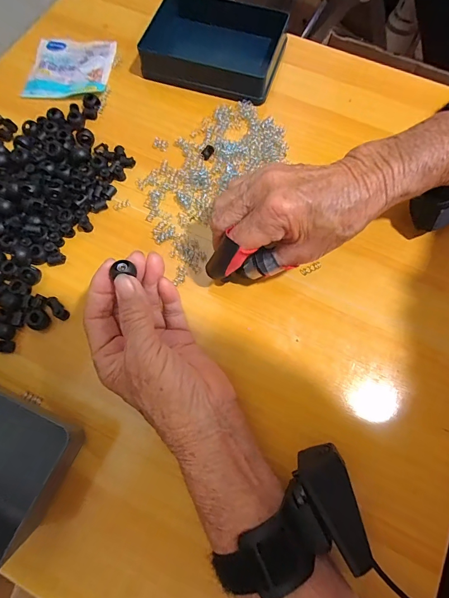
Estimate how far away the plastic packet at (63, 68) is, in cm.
38.0
